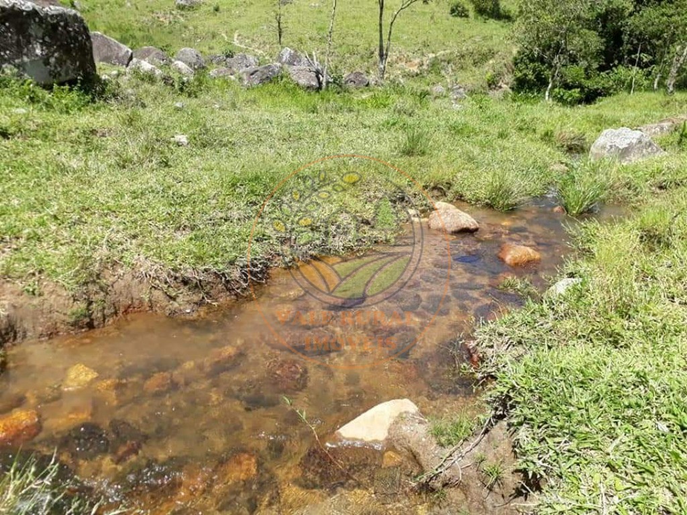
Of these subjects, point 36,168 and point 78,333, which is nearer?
point 78,333

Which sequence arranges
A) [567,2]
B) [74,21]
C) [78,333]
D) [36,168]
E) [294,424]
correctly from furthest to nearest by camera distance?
[567,2] → [74,21] → [36,168] → [78,333] → [294,424]

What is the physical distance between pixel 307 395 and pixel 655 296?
10.1 ft

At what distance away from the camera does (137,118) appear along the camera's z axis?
24.7ft

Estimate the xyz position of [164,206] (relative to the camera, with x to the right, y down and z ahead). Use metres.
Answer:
(-2.13, -0.61, 5.13)

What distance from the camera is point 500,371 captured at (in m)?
3.35

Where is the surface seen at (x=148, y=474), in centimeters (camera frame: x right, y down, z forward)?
(-129, 144, 286)

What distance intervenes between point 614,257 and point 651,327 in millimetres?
1563

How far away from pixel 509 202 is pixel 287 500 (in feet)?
19.9

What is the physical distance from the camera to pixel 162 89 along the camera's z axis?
414 inches

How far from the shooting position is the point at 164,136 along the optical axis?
7355 mm

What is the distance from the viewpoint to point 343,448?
3.08 meters

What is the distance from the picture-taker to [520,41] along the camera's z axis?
21.6 meters

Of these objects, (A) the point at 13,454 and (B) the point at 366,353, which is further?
(B) the point at 366,353

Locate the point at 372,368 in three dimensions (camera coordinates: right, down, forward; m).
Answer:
(0.26, 1.00, 3.87)

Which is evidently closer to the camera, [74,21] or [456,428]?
[456,428]

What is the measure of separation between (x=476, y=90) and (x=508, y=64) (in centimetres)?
382

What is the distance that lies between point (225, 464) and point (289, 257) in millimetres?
2723

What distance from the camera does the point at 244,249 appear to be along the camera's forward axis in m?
4.86

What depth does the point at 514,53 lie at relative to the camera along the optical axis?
80.0 ft

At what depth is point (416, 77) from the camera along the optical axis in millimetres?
24531

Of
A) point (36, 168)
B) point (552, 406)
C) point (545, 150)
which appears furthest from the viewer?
point (545, 150)

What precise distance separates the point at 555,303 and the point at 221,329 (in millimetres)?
3162
